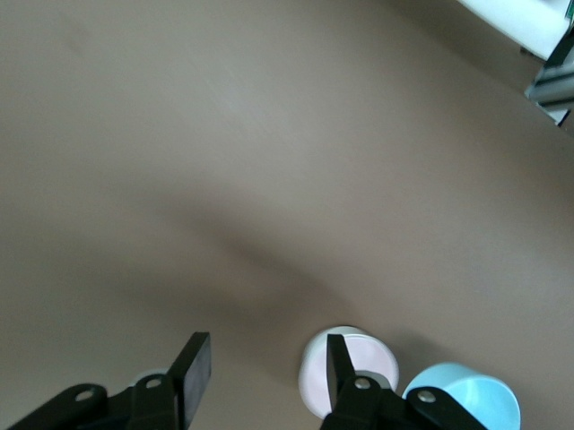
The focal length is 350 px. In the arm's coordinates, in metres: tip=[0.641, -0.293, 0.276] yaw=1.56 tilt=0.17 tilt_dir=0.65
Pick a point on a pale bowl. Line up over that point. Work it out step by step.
Pale bowl: at (363, 363)
Going straight down, the gripper lands at: (257, 220)
Offset right in the image: about 0.136 m
Offset up in the image: about -0.205 m
Image right, in the arm's axes = (cos(yaw), sin(yaw)) = (cos(1.56), sin(1.56)) = (0.011, 1.000)
Image up, in the arm's axes = (-sin(yaw), cos(yaw)) = (-1.000, 0.011)
Move = offset right * image right + offset up * image up = 0.136 * (0.011, 1.000) + (-0.205) * (-1.000, 0.011) = (0.206, 0.134) m
Goal = tip + move = (0.641, -0.293) + (0.206, 0.134) = (0.847, -0.159) m
Distance to move = sqrt(0.206^2 + 0.134^2) = 0.246 m
Already lined up (within 0.02 m)? 0.246 >= 0.02, so no
